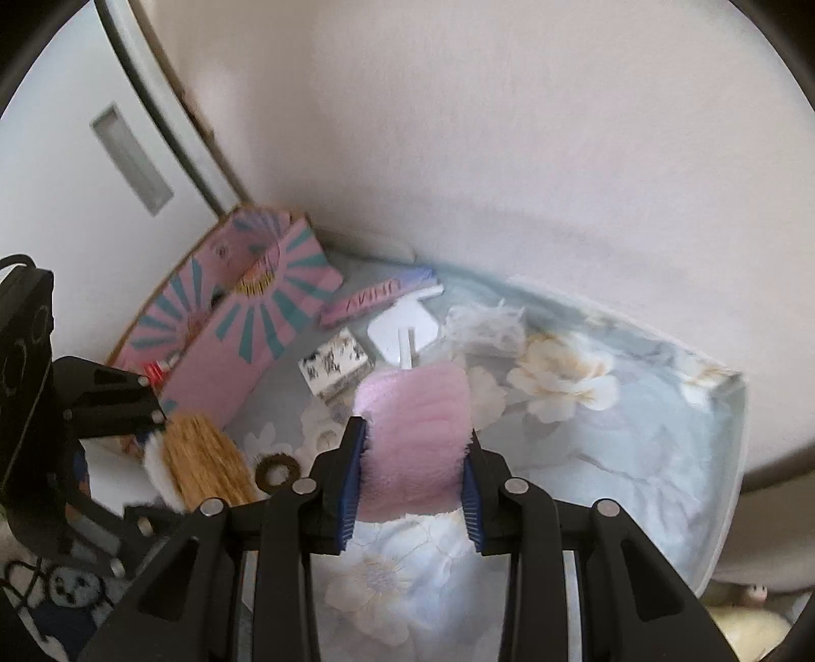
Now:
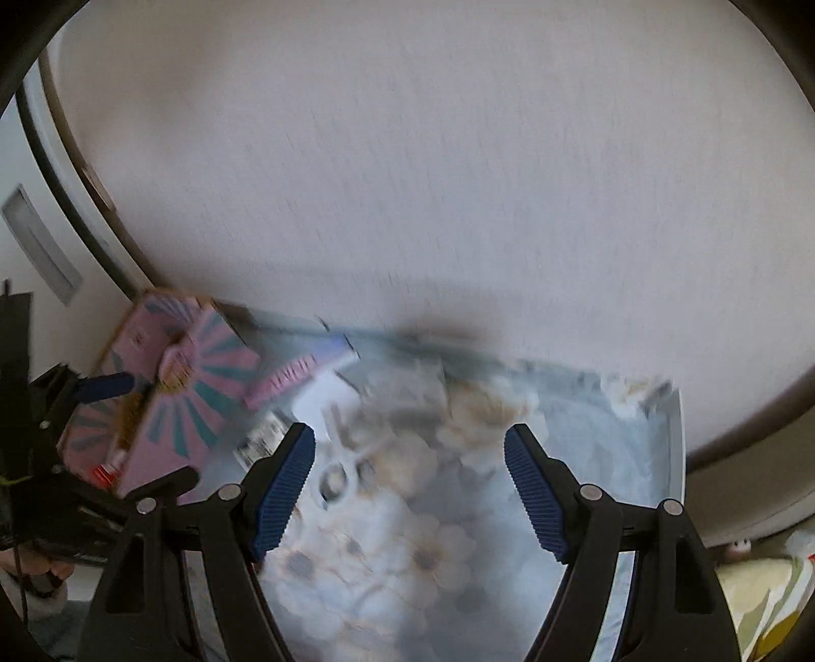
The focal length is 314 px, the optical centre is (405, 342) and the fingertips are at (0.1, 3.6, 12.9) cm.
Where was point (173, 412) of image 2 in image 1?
[246, 314]
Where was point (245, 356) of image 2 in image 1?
[329, 276]
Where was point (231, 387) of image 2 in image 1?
[309, 302]
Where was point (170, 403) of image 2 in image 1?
[245, 304]
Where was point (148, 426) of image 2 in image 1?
[216, 324]
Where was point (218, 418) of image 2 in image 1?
[289, 330]
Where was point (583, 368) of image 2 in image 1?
[662, 337]
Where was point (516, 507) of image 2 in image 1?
[574, 466]
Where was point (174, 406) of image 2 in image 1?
[248, 308]
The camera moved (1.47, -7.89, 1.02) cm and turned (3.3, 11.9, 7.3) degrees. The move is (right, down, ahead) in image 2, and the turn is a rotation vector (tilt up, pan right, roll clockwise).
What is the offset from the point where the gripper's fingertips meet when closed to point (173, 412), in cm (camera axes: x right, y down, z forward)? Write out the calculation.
Same point in image 1: (246, 314)
Lens distortion: too large to triangulate
Estimated depth ≈ 24.2 cm
Right of the camera ≈ -22.8 cm
Down from the camera ≈ 6.9 cm
Offset = (right, down, depth) - fingertips = (-22.8, 6.9, 24.2) - (0.1, 3.6, 12.9) = (-22.9, 3.3, 11.3) cm
Is that point where the fingertips would close? no
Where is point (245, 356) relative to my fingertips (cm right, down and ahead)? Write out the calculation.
Same point in image 1: (329, 276)
Lens distortion: too large to triangulate
Estimated depth ≈ 31.3 cm
Right of the camera ≈ -17.5 cm
Down from the camera ≈ 1.6 cm
Offset = (right, down, depth) - fingertips = (-17.5, 1.6, 31.3) - (0.1, 3.6, 12.9) = (-17.6, -2.0, 18.4) cm
Is that point where the fingertips would close? no
